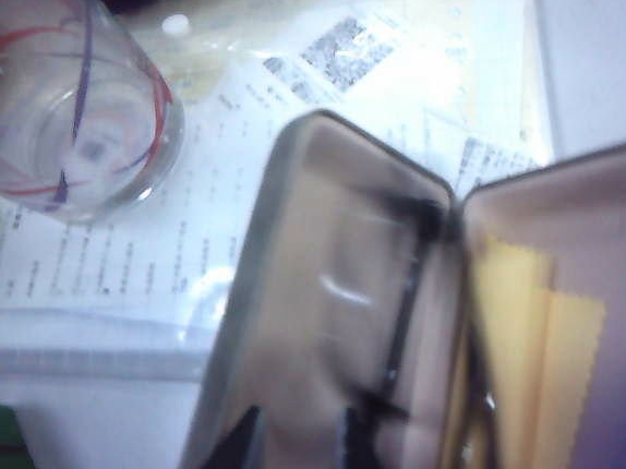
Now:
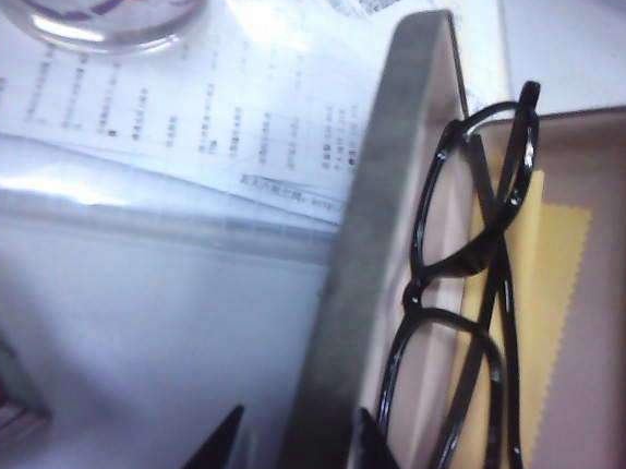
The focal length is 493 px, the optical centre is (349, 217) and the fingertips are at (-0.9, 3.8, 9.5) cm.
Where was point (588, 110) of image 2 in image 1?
[581, 154]
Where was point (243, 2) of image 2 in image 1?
[215, 129]
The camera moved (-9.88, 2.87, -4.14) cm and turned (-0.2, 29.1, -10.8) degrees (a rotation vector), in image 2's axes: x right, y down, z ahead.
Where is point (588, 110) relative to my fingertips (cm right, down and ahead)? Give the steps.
Match in image 1: (581, 154)
Lens distortion: small
With the camera's turn undone = (581, 154) rotated by (0.2, -29.1, 10.8) degrees = (324, 176)
Shift in x = 324 - 588 = -264 px
Pixels from centre = 324 - 349 = -25 px
Depth = (focal length * move right - pixels from centre * move ahead) / shift = (493 * (-9.88) - (-25) * (-4.14)) / (-264) = (-4870.84 - 103.5) / (-264) = -4974.34 / (-264) = 18.8 cm
Right of the camera = (x - centre x) * depth / focal length = (588 - 349) * 18.8 / 493 = 9.1 cm
Down from the camera = (y - centre y) * depth / focal length = (110 - 217) * 18.8 / 493 = -4.1 cm
From the fingertips = (right, down, depth) - fingertips = (9.1, -4.1, 18.8) - (-0.9, 3.8, 9.5) = (10.0, -7.9, 9.3) cm
Is that point where the fingertips would close? no
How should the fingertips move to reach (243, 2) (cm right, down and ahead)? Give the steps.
Match in image 1: (215, 129)
Lens distortion: small
With the camera's turn undone = (215, 129) rotated by (0.2, -29.1, 10.8) degrees = (-100, 37)
Shift in x = -100 - 243 = -343 px
Pixels from centre = -100 - 349 = -449 px
Depth = (focal length * move right - pixels from centre * move ahead) / shift = (493 * (-9.88) - (-449) * (-4.14)) / (-343) = (-4870.84 - 1858.86) / (-343) = -6729.7 / (-343) = 19.6 cm
Right of the camera = (x - centre x) * depth / focal length = (243 - 349) * 19.6 / 493 = -4.2 cm
Down from the camera = (y - centre y) * depth / focal length = (2 - 217) * 19.6 / 493 = -8.5 cm
From the fingertips = (right, down, depth) - fingertips = (-4.2, -8.5, 19.6) - (-0.9, 3.8, 9.5) = (-3.3, -12.3, 10.1) cm
Is that point where the fingertips would close? no
